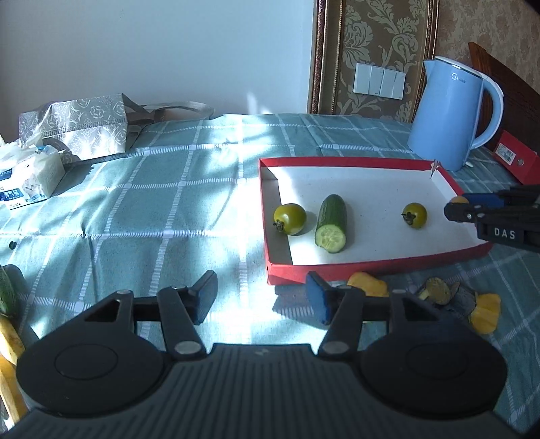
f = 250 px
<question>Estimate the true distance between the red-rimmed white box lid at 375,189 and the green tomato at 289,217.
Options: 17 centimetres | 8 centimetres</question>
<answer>17 centimetres</answer>
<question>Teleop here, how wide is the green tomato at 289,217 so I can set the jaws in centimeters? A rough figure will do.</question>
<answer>4 centimetres</answer>
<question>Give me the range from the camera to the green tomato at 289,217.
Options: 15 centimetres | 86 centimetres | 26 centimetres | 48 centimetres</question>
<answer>26 centimetres</answer>
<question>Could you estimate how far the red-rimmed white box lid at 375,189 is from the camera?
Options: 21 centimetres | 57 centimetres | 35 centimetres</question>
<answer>35 centimetres</answer>
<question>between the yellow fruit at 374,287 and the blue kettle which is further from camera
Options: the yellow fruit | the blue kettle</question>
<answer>the blue kettle</answer>
